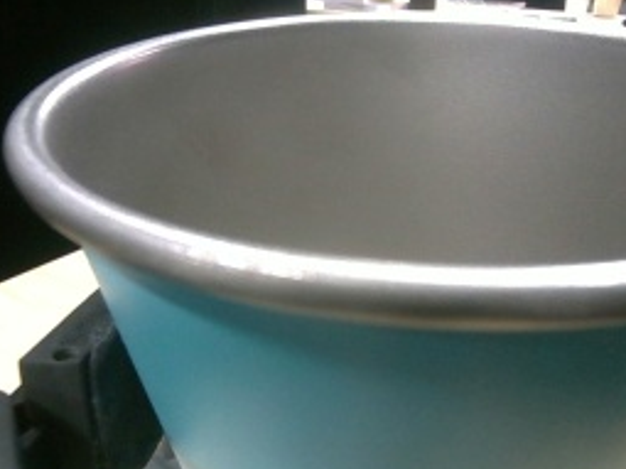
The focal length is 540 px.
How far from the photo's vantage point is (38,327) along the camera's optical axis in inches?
16.55

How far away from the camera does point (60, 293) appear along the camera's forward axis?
46.1cm

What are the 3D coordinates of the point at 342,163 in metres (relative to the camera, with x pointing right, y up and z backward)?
(0.007, 0.017, -0.126)

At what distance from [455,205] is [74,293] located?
1.360ft

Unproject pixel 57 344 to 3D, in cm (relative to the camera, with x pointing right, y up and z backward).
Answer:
(-3.4, -1.5, -7.2)

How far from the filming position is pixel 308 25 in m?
0.108

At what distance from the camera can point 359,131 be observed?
0.124m

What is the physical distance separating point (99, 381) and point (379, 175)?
0.080 metres

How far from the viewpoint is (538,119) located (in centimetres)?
10.4

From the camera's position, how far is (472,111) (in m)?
0.114

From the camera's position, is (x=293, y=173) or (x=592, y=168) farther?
(x=293, y=173)

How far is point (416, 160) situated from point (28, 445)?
94mm

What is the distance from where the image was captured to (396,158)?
126 mm

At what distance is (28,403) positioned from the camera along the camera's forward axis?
70 millimetres

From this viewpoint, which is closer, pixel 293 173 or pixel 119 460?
pixel 119 460

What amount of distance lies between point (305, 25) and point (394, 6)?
1787 millimetres

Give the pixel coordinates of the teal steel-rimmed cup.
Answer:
(460, 357)

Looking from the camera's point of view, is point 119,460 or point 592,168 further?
point 592,168
